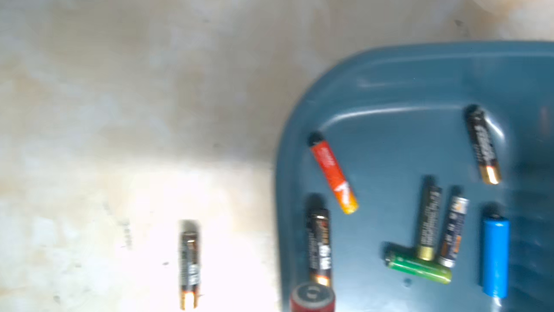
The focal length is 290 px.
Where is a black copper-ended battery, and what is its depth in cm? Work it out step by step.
Location: (477, 123)
Endpoints: (472, 107), (493, 184)
Size in the image = √((493 - 472)² + (184 - 107)²) = 80 px
Actual size ≈ 4.7 cm
Distance from the camera = focal length × actual size / size in the image = 290 × 4.7 / 80 = 17.0 cm
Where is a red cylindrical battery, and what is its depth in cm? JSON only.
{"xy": [313, 297], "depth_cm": 8.0}
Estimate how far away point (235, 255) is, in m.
0.179
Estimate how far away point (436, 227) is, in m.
0.182
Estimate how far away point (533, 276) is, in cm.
18.1
